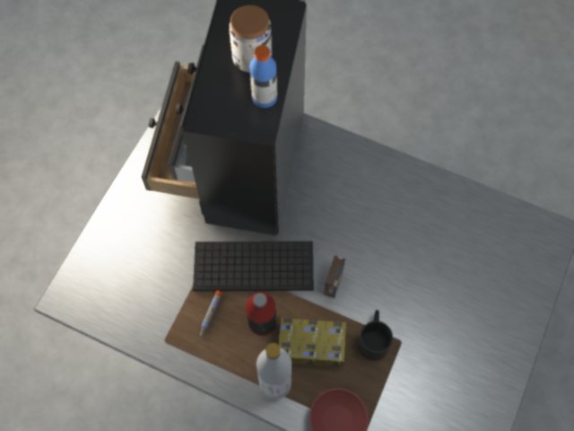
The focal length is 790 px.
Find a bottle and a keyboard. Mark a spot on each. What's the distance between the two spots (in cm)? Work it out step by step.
Bottle: at (263, 77), depth ≈ 155.2 cm
Keyboard: at (253, 266), depth ≈ 198.3 cm
Offset across the image ≈ 39.9 cm
Depth offset = 198.3 - 155.2 = 43.1 cm
Straight-line distance = √(offset across the image² + depth offset²) = √(39.9² + 43.1²) = 58.7 cm
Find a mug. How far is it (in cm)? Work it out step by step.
Position in the image: (375, 339)
Edge pixels: (362, 356), (386, 325)
Apparent size = √((386 - 362)² + (356 - 325)²) = 39 px
Actual size ≈ 9.2 cm
Distance from the camera = focal length × actual size / apparent size = 790 × 9.2 / 39 = 186.4 cm
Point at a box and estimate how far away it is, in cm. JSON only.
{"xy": [334, 277], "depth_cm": 189.2}
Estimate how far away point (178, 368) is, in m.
1.894
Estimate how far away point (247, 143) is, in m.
1.622
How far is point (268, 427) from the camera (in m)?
2.534
